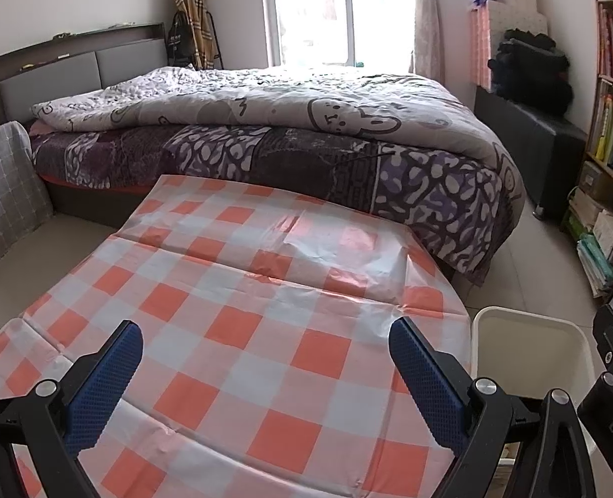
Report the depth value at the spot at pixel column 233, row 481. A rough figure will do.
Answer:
Maybe 22 cm.
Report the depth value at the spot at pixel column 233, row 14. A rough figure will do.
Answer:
Maybe 213 cm.
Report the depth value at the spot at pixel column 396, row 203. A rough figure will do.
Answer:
Maybe 58 cm.
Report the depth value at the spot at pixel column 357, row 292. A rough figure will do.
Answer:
Maybe 41 cm.
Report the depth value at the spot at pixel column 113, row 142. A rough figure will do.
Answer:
Maybe 79 cm.
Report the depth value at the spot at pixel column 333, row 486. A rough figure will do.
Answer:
Maybe 22 cm.
